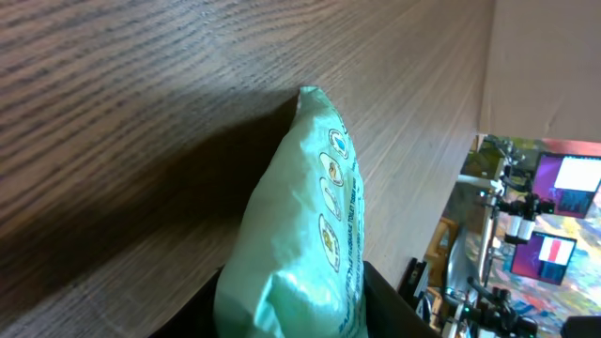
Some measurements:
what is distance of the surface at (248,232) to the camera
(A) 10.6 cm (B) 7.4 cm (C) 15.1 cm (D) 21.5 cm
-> B
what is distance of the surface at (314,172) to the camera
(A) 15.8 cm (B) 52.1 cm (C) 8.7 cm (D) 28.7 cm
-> C
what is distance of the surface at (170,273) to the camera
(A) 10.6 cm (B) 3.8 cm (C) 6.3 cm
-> A
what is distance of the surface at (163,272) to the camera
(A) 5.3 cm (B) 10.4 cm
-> B
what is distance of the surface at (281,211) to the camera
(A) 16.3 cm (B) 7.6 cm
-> B
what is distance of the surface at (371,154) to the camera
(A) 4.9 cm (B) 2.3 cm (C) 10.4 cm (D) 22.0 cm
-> D
